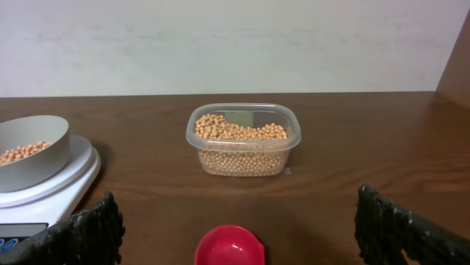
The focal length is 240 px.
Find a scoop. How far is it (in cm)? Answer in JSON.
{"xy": [229, 246], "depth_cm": 23.5}
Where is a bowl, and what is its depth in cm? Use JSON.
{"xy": [23, 131], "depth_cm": 33.4}
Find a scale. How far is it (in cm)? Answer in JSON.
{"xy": [34, 206], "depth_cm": 27.8}
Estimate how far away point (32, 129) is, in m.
0.34
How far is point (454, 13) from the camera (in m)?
0.54
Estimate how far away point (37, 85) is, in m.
0.59
